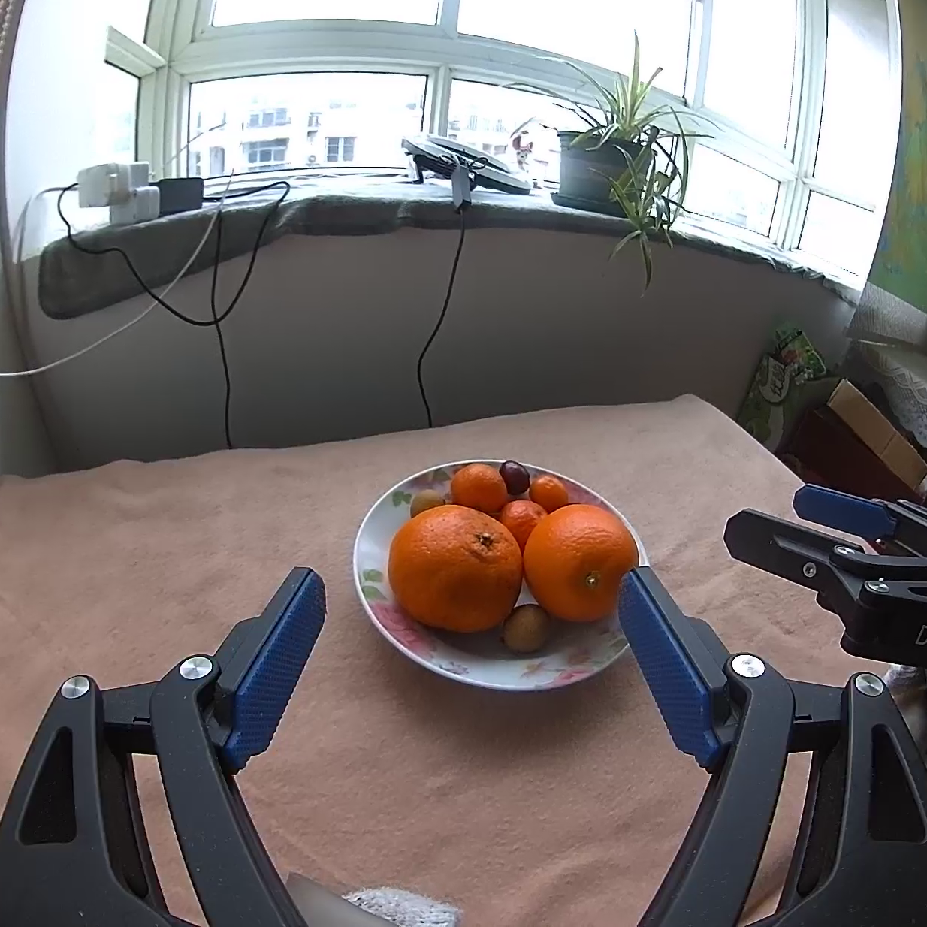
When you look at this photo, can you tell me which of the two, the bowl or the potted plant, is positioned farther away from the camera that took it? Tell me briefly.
That would be the potted plant.
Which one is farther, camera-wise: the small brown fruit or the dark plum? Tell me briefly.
The dark plum is more distant.
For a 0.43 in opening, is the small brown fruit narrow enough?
no
